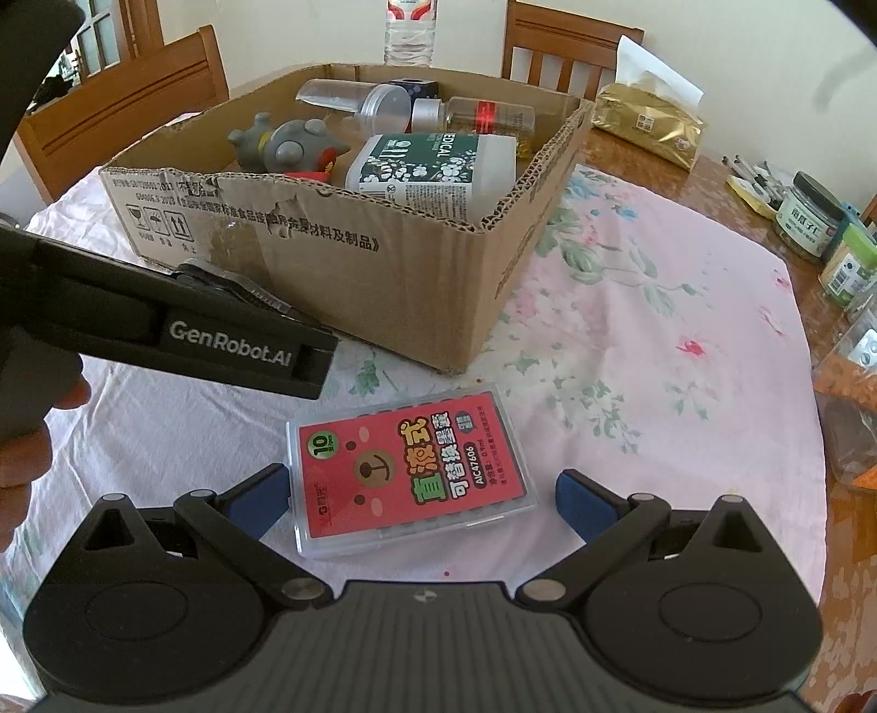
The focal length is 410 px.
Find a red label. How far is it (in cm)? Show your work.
Pixel: (412, 464)
Endpoints: (304, 484), (510, 445)
Apparent size = √((510 - 304)² + (484 - 445)²) = 210 px
Real size ≈ 7.9 cm
Depth = focal length · real size / apparent size = 410 · 7.9 / 210 = 15.4 cm
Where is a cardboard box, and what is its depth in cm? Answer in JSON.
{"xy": [418, 286], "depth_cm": 14.1}
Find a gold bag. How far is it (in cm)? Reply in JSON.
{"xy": [635, 114], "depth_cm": 34.9}
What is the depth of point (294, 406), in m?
0.171
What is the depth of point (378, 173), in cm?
18.0
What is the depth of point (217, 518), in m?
0.075
